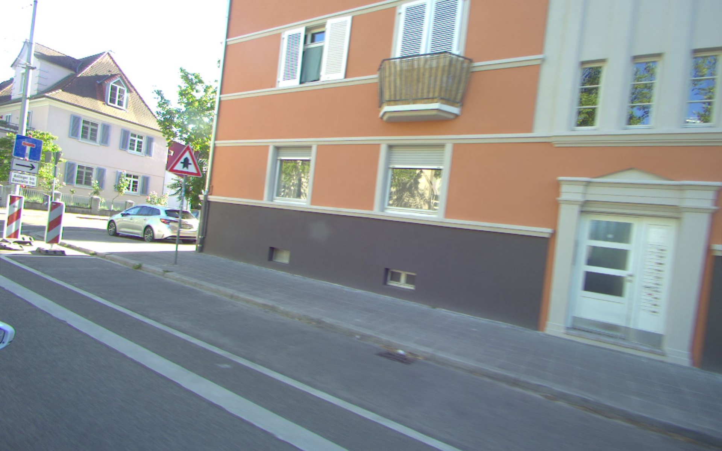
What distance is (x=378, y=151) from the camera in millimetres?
8705

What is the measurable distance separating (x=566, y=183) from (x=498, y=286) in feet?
7.07

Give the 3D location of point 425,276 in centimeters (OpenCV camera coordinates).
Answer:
(133, 84, 791)

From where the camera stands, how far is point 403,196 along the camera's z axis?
1042 cm

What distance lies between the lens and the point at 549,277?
6772 millimetres

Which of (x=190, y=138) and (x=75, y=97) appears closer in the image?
(x=190, y=138)

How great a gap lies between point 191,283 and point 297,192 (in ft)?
13.1

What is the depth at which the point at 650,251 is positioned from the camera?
616cm

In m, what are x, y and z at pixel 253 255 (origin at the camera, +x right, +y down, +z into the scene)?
(-3.12, 0.53, 10.63)

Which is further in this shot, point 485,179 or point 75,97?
point 75,97

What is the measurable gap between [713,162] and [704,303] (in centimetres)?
207

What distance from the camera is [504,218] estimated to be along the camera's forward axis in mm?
7186

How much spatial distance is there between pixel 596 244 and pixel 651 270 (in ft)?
2.90

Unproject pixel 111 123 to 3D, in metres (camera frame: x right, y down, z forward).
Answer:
(-18.49, -7.95, 27.38)

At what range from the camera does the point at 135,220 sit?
14569mm

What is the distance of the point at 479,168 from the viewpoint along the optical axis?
7.46 meters

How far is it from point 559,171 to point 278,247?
22.7 feet

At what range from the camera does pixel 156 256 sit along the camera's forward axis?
10539mm

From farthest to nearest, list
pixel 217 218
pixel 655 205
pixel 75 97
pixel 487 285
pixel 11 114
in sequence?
pixel 11 114 > pixel 75 97 > pixel 217 218 > pixel 487 285 > pixel 655 205

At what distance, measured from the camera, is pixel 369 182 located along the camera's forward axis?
877 cm

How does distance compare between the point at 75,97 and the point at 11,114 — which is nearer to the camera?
the point at 75,97

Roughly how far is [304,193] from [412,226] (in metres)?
3.84

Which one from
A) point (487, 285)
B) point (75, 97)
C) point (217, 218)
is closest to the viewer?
point (487, 285)
